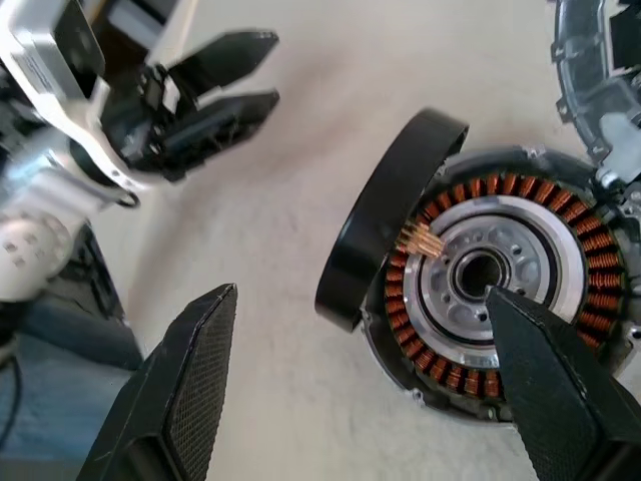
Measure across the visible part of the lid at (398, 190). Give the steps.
Actual size ≈ 7.3 cm
Edges: (325, 316), (443, 114)
Size in the image = √((443 − 325)² + (316 − 114)²) = 234 px
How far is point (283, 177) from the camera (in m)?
0.26
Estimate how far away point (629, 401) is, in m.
0.06
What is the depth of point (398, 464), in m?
0.16
